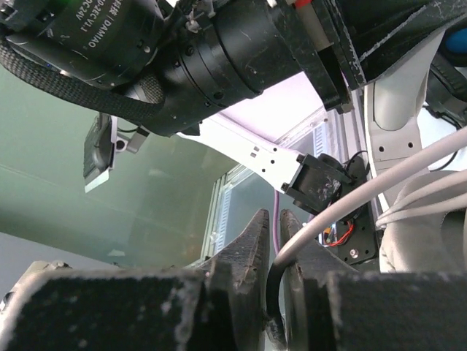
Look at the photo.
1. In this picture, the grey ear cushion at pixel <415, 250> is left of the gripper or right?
right
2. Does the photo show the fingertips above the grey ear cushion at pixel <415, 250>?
yes
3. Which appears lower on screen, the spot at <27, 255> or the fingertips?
the spot at <27, 255>
